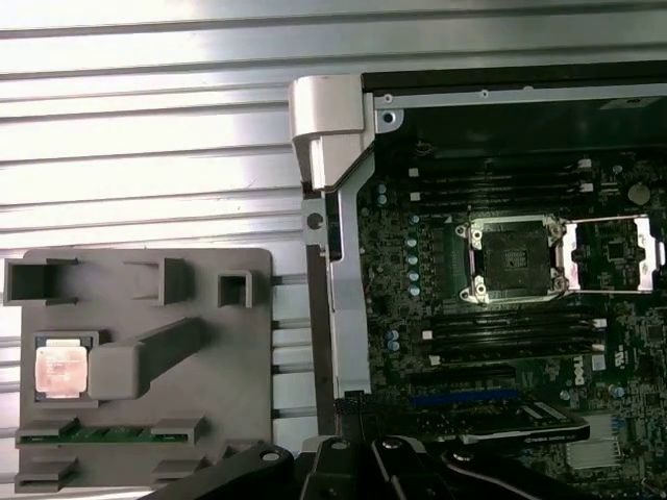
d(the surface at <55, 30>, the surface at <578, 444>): 59.3 cm
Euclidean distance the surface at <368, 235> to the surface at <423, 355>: 11.3 cm
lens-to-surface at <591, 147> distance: 35.2 cm
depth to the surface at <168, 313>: 36.3 cm
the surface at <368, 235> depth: 35.6 cm
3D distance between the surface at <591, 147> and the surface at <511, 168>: 6.9 cm
